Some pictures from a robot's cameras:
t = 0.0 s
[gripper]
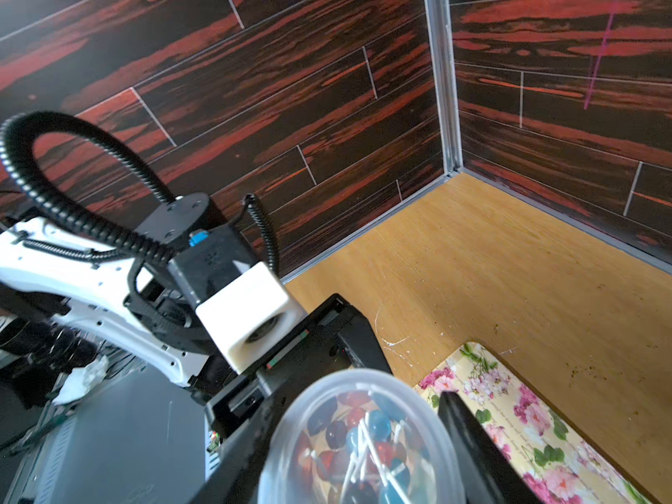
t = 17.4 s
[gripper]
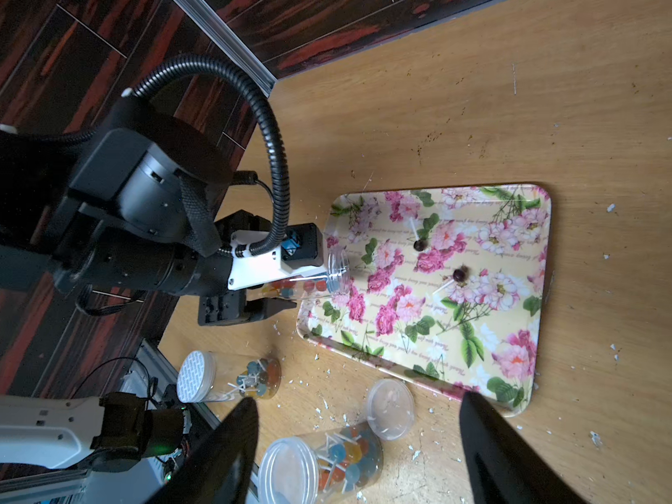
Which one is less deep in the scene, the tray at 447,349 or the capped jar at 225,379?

The tray

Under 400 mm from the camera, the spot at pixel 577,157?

Yes

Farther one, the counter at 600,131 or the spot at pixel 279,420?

The spot at pixel 279,420

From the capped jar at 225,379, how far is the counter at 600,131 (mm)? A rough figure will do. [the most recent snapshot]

488 mm

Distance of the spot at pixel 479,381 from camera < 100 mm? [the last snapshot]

No

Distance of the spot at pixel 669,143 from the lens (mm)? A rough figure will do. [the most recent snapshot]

228 mm

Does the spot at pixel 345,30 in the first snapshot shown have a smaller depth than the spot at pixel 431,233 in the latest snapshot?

No

